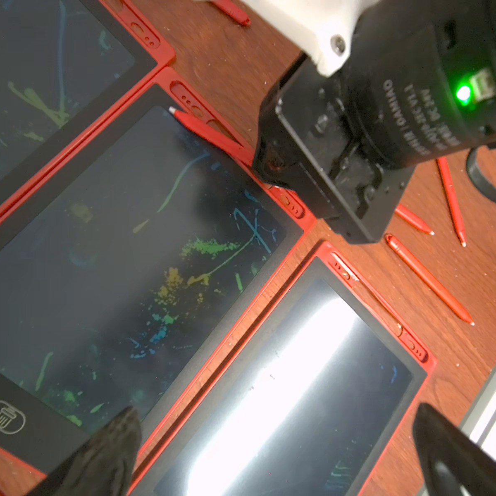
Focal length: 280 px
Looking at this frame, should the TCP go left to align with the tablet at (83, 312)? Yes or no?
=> Yes
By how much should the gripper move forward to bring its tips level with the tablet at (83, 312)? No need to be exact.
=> Approx. 7 centimetres
